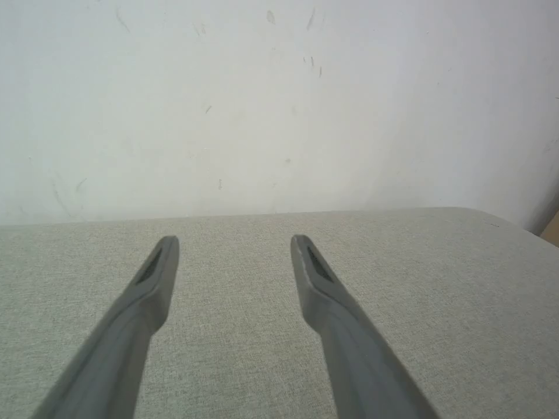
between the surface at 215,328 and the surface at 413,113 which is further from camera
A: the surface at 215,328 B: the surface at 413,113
B: the surface at 413,113

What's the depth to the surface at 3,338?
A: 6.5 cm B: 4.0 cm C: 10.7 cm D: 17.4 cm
D: 17.4 cm

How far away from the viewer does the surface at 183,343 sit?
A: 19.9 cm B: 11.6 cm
A: 19.9 cm

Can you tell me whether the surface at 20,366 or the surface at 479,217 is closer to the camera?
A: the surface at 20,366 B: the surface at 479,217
A: the surface at 20,366

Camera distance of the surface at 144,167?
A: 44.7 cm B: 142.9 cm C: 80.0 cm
A: 44.7 cm

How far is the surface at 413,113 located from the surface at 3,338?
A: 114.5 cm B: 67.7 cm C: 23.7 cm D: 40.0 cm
B: 67.7 cm

